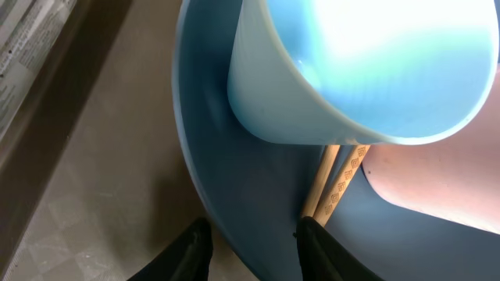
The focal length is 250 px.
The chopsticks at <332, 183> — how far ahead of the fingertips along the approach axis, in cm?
3.9 cm.

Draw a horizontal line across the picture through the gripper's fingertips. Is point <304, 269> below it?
Yes.

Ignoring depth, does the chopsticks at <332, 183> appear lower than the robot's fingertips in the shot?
No.

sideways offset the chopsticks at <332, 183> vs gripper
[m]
Right by 0.043 m.

